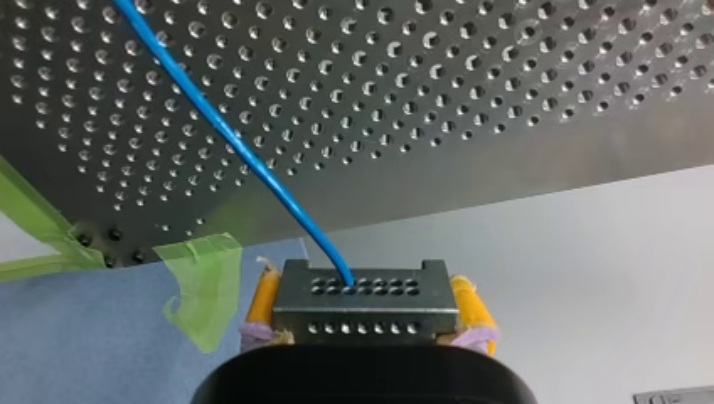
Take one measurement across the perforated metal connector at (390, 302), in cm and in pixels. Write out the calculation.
True size ≈ 3.9 cm
Edges: (277, 302), (453, 302)
Apparent size = 453 − 277 = 176 px
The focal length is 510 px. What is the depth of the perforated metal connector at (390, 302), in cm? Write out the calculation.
Distance from the camera = focal length × true size ÷ apparent size = 510 × 3.9 ÷ 176 = 11.3 cm
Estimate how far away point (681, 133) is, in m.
0.318
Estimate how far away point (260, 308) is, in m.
0.116
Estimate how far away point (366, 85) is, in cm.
30.2
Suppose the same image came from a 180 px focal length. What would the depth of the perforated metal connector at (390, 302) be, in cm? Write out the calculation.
Distance from the camera = focal length × true size ÷ apparent size = 180 × 3.9 ÷ 176 = 4.0 cm
